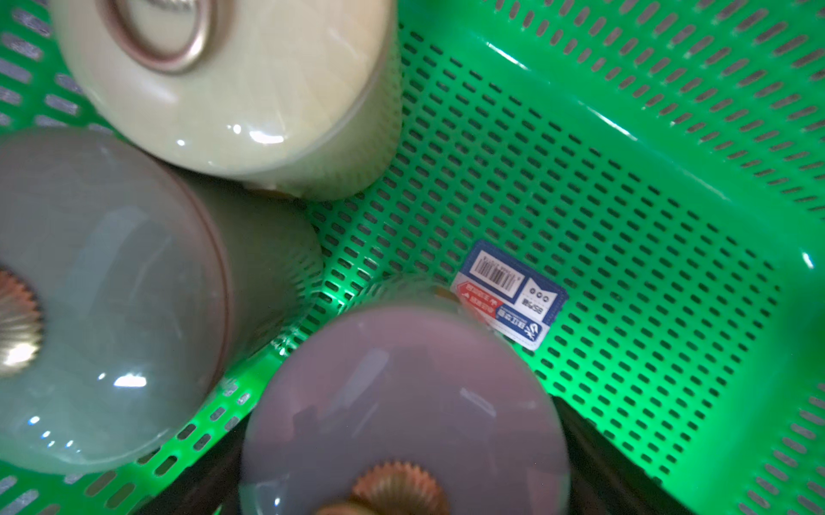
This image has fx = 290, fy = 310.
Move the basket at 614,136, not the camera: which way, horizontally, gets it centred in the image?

Left.

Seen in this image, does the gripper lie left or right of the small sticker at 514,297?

Left.

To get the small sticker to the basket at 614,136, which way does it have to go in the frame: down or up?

Up.

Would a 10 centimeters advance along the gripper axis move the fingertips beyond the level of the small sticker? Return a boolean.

True

